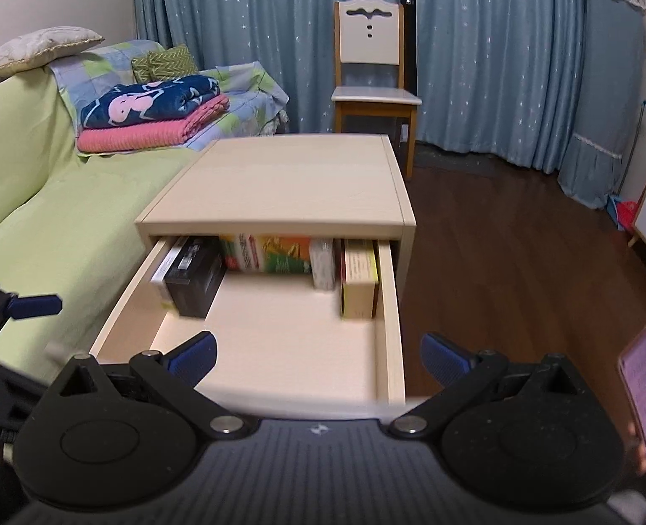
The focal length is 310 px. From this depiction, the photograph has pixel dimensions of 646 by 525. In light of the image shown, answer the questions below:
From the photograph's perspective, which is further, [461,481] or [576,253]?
[576,253]

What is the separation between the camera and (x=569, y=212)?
127.5cm

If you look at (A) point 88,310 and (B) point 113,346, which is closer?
(B) point 113,346

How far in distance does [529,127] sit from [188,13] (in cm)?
213.5

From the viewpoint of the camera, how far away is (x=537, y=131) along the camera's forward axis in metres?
1.424

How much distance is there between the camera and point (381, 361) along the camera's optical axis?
0.302m

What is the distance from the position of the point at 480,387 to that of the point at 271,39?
1.899 metres

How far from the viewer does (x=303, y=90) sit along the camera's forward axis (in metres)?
1.576

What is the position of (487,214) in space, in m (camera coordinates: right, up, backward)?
(0.736, 0.210, -1.256)

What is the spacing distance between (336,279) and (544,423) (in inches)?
16.70

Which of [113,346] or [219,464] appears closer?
[219,464]

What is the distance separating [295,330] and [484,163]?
1.785 m

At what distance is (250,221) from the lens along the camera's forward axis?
38.9 centimetres

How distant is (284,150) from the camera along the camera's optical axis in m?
0.564

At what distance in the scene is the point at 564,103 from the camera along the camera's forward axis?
125.1 cm

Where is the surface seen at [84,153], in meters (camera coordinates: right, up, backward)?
(-0.894, 0.408, -0.874)

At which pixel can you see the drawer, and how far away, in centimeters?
(284, 338), 39.9 centimeters

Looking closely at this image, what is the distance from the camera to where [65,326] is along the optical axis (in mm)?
391
